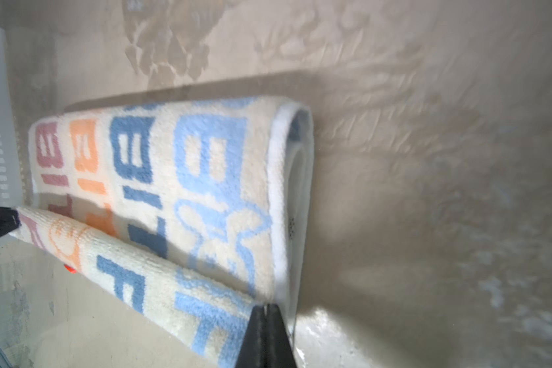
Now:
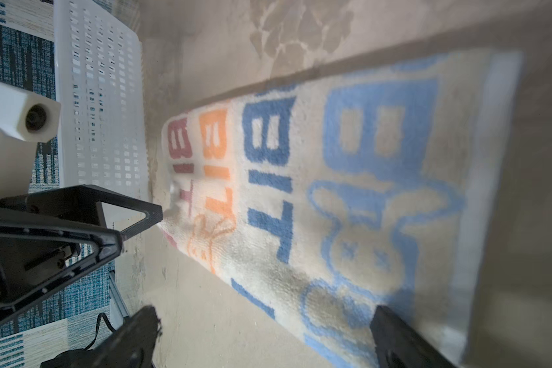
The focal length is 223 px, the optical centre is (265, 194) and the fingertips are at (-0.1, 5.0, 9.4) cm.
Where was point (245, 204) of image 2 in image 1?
[124, 220]
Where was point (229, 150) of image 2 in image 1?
[101, 164]
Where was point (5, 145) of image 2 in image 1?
out of view
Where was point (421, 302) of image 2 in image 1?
[261, 300]
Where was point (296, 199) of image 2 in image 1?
[166, 215]
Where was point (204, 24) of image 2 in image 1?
[78, 26]
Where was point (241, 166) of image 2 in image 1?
[114, 181]
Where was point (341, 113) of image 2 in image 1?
[186, 139]
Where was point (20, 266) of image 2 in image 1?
out of view
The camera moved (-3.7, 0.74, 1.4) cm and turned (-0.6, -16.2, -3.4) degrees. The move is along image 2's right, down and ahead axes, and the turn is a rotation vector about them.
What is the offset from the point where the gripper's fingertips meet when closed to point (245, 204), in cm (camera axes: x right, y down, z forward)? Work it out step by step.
In image 1: (124, 220)
Lens distortion: small
With the camera's turn undone = (124, 220) rotated by (0.6, 16.2, 3.4) degrees = (200, 209)
Parallax in x = 200 - 245 = -45 px
Pixels from centre = 200 - 265 = -65 px
Depth = (focal length · move right - pixels from centre · move ahead) / parallax = (223 · (-3.7) - (-65) · 1.4) / (-45) = (-825.1 - (-91)) / (-45) = -734.1 / (-45) = 16.3 cm
Right of the camera = (x - centre x) · depth / focal length = (245 - 265) · 16.3 / 223 = -1.5 cm
Down from the camera = (y - centre y) · depth / focal length = (204 - 194) · 16.3 / 223 = 0.7 cm
From the fingertips = (right, down, depth) - fingertips = (-1.5, 0.7, 16.3) - (-0.1, 5.0, 9.4) = (-1.4, -4.3, 6.9) cm
Between the fingers? no
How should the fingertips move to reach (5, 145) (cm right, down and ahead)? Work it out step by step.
In image 1: out of view, so can't triangulate
Estimated depth ≈ 16.0 cm
Right of the camera ≈ -18.8 cm
Down from the camera ≈ -3.3 cm
From the fingertips = (right, down, depth) - fingertips = (-18.8, -3.3, 16.0) - (-0.1, 5.0, 9.4) = (-18.7, -8.3, 6.6) cm
Between the fingers? no
